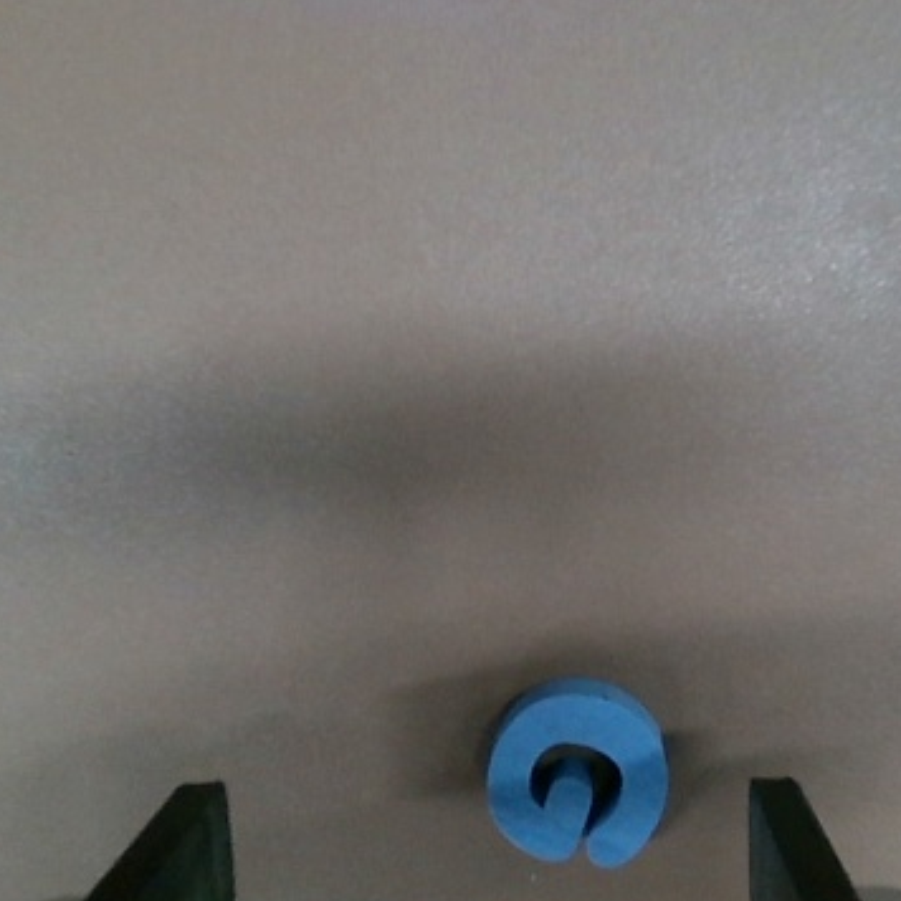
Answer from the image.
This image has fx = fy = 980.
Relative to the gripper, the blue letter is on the right.
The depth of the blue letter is 17.4 cm.
